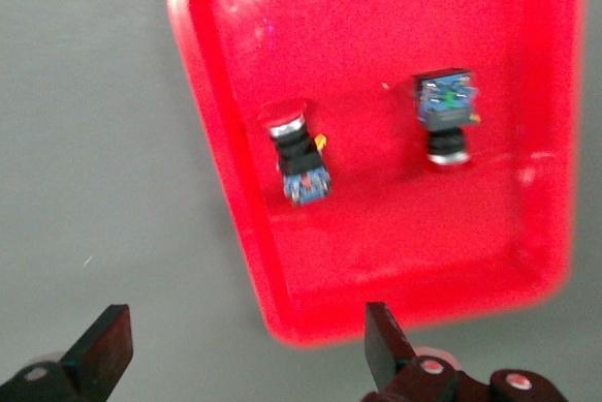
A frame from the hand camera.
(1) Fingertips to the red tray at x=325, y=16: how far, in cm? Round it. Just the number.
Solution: 21
